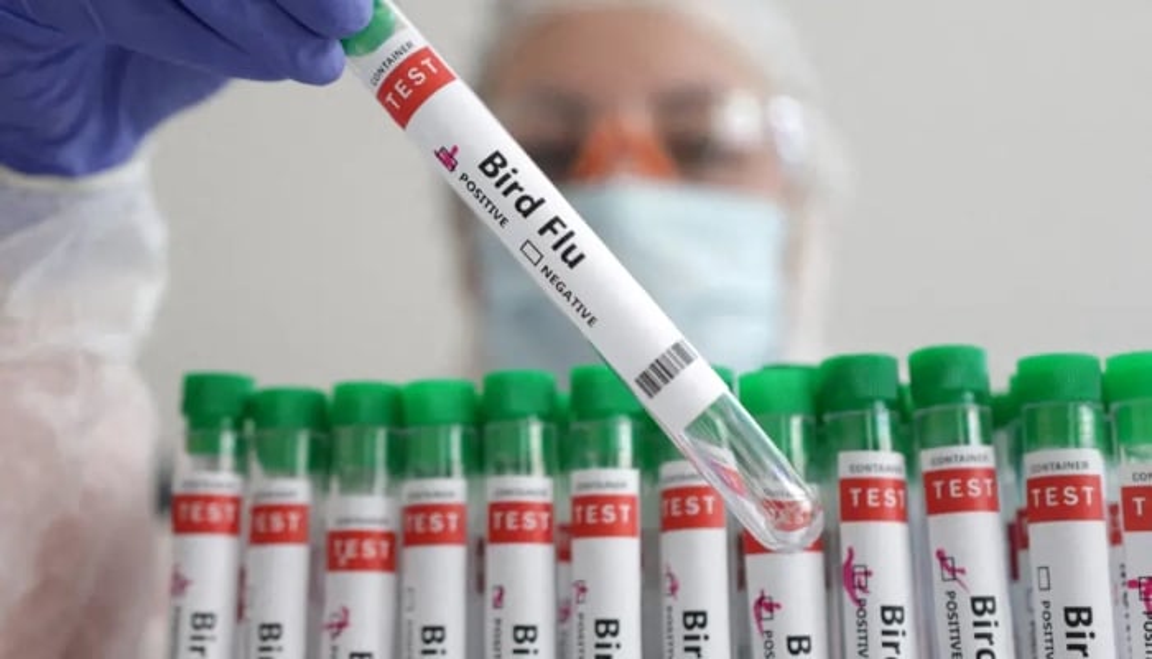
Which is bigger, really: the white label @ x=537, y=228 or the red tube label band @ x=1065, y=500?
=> the white label
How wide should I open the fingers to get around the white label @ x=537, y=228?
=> 14 mm
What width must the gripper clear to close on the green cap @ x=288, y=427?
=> 18 mm
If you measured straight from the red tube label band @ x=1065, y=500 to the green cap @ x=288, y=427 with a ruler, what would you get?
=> 164 mm
